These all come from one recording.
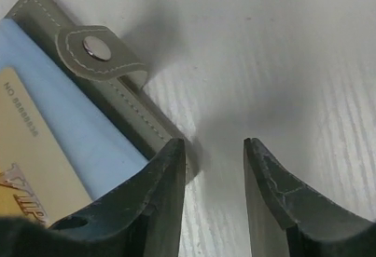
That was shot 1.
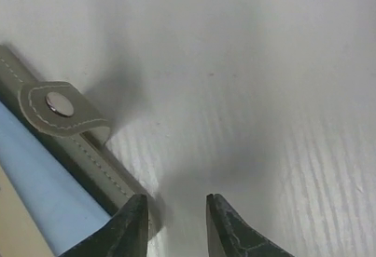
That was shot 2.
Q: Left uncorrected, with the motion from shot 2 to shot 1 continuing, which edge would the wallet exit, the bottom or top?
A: Top.
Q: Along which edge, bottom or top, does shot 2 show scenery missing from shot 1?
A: Top.
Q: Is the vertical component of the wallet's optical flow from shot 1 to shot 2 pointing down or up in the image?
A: Down.
